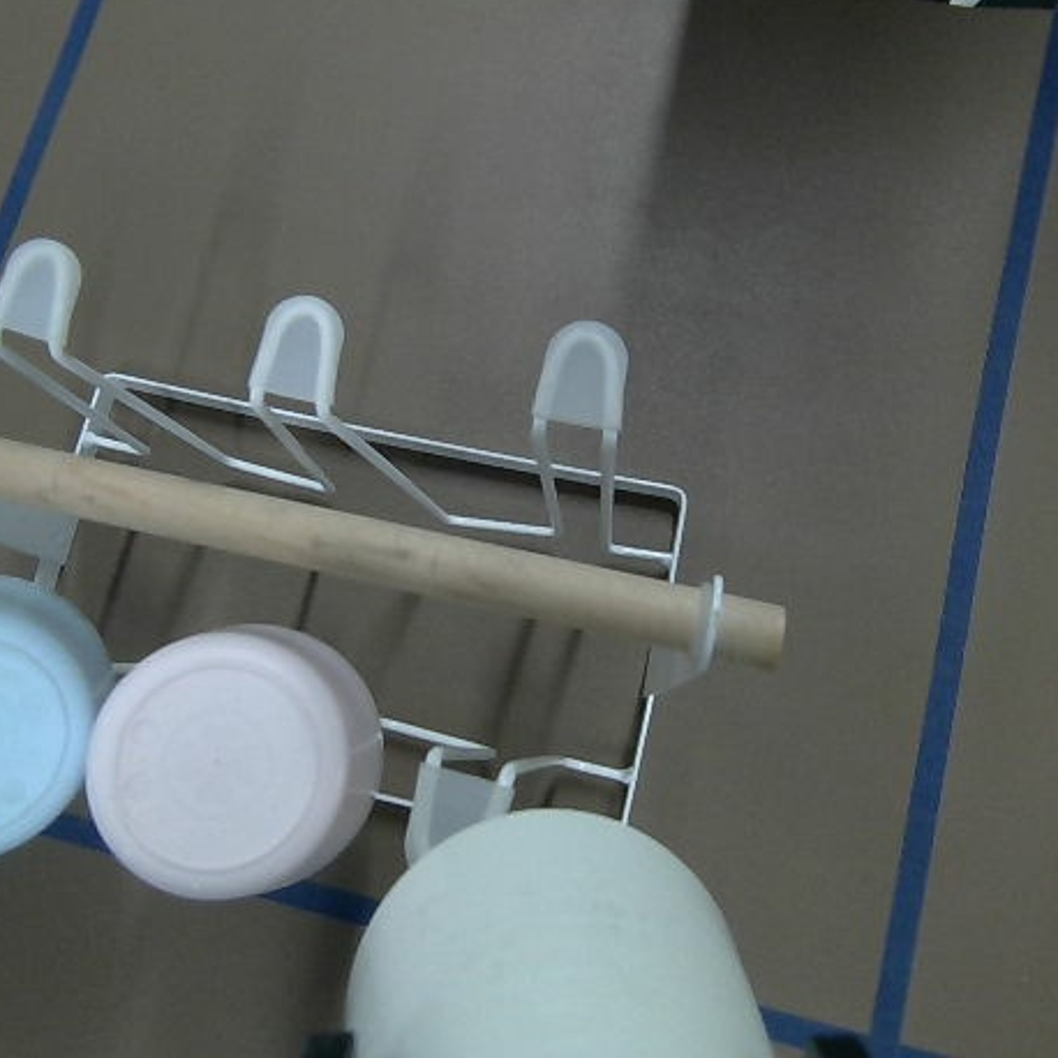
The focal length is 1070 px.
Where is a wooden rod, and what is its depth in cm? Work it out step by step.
Location: (148, 502)
Opposite edges: (217, 548), (230, 489)
Size in pixels = √((230 - 217)² + (548 - 489)²) = 60 px
True size ≈ 1.3 cm
Depth = focal length · true size / size in pixels = 1070 · 1.3 / 60 = 23.2 cm
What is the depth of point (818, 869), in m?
0.368
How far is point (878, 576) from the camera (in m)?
0.389
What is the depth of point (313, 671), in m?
0.243
